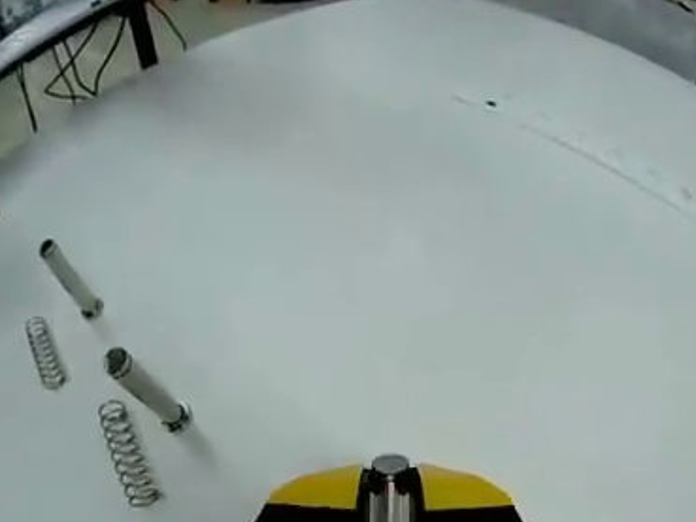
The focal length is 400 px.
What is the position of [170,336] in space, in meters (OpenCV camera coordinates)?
(-0.097, 0.039, 0.199)

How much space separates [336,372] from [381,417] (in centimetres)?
3.1

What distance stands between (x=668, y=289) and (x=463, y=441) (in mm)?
184

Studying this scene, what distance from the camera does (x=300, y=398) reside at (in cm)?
17.4

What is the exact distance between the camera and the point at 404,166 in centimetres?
29.2

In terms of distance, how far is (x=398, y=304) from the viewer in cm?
20.8

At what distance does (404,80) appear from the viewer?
1.344ft

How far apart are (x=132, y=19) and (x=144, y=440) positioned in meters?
0.683

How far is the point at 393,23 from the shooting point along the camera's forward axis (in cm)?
59.1

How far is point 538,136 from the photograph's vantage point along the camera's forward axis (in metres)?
0.330

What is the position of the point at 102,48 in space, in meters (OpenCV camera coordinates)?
(-2.623, -2.307, 3.229)

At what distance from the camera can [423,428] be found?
162 millimetres

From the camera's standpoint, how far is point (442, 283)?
21.6cm

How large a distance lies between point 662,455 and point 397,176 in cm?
24.7

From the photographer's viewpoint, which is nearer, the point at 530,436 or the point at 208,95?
the point at 530,436

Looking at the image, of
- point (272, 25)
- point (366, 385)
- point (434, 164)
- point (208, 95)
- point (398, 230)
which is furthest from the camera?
point (272, 25)

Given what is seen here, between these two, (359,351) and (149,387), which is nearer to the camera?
(149,387)

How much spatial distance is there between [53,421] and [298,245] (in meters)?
0.181

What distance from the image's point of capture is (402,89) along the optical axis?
0.392 metres

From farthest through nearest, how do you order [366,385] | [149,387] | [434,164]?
[434,164], [366,385], [149,387]

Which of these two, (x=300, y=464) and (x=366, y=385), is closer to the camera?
(x=300, y=464)

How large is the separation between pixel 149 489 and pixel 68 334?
12.0 centimetres

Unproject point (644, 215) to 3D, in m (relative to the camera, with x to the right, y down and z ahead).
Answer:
(0.235, -0.042, 0.256)
